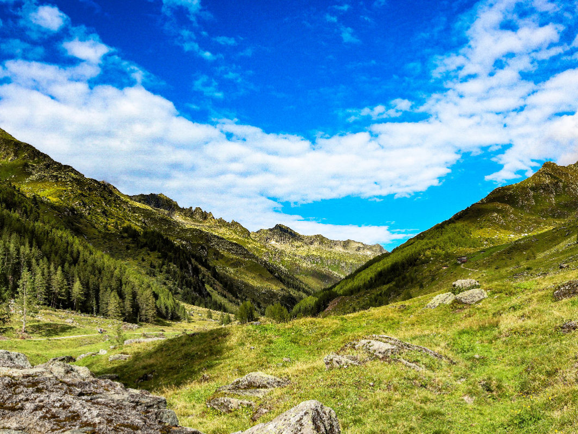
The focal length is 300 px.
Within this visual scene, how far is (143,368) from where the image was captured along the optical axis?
122 ft

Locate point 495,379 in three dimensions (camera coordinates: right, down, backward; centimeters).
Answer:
(1290, 1018, -1870)

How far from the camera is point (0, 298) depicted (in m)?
55.4

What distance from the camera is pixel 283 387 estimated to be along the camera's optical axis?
20.8 meters

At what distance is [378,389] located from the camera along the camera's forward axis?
708 inches

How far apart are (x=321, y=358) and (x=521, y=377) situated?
1561 cm

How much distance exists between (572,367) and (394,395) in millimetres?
9263

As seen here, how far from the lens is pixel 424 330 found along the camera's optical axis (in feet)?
115

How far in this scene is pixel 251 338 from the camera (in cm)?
3858

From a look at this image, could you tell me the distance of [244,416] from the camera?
1734cm

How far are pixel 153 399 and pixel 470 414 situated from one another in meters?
16.5

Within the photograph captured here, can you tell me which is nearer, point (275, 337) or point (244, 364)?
point (244, 364)

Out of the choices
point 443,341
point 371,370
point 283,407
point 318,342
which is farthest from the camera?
point 318,342

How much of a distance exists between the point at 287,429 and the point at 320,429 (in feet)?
5.11

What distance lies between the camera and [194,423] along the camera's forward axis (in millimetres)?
17411

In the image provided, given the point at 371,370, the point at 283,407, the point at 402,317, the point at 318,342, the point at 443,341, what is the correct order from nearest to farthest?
1. the point at 283,407
2. the point at 371,370
3. the point at 443,341
4. the point at 318,342
5. the point at 402,317

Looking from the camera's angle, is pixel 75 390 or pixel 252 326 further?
pixel 252 326

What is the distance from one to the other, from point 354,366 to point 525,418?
33.7 ft

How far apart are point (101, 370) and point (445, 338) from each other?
136 feet

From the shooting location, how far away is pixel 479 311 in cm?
3468

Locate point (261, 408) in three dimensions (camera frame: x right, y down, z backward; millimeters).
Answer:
(-1592, 11237, -17456)

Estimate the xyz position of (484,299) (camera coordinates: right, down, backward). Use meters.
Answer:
(25.27, 10.73, -38.76)

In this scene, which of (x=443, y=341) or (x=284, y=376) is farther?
(x=443, y=341)
